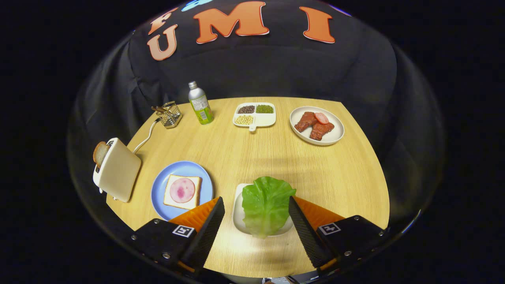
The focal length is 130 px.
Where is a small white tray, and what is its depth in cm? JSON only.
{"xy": [263, 119], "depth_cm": 45.6}
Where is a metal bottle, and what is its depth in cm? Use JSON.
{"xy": [197, 97], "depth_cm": 38.5}
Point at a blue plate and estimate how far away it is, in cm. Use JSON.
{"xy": [184, 168], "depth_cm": 33.6}
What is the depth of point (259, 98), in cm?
60.3
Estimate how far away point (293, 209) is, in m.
0.122
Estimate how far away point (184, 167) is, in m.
0.337
